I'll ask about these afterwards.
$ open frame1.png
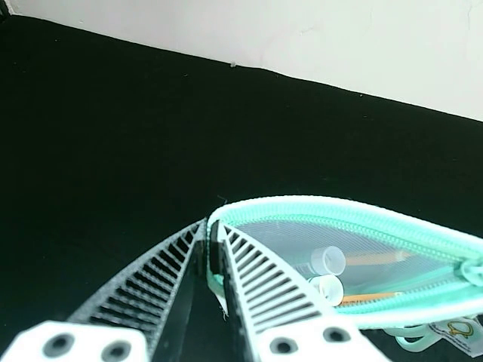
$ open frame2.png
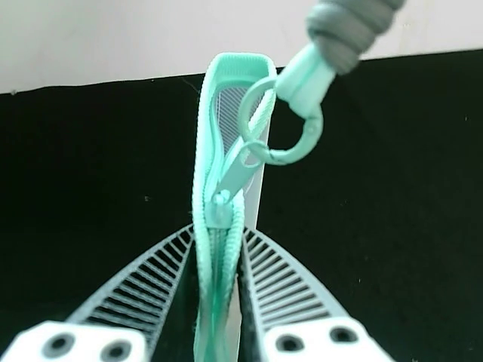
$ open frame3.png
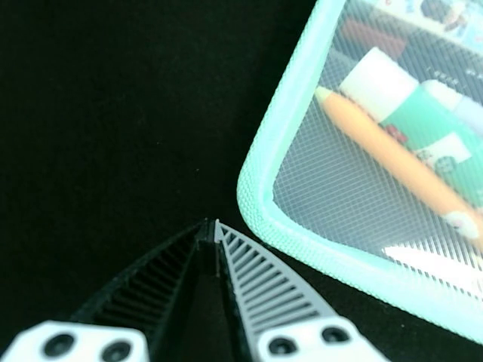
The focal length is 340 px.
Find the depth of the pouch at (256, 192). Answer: approx. 14.2 cm
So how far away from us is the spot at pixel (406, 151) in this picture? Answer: approx. 15.5 cm
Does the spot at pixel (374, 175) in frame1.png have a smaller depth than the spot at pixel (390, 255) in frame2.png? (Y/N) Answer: N
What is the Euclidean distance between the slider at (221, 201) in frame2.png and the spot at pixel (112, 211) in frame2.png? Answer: approx. 31.5 cm
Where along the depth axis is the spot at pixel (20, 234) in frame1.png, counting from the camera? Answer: approx. 36.5 cm
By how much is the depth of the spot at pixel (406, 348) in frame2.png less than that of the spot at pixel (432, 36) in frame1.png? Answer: 18.3 cm
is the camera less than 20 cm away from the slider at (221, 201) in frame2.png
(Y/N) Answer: Y
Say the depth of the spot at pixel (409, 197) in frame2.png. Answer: approx. 37.2 cm
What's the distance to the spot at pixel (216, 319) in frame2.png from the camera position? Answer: approx. 12.3 cm
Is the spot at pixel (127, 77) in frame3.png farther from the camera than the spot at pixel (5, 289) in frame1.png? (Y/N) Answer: N
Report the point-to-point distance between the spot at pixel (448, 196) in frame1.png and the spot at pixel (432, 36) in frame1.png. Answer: approx. 22.1 cm
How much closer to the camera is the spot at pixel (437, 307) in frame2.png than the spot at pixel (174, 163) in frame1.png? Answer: 10.9 cm
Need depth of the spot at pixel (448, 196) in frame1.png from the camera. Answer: approx. 44.0 cm
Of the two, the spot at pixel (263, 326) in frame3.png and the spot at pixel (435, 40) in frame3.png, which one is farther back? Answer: the spot at pixel (435, 40) in frame3.png
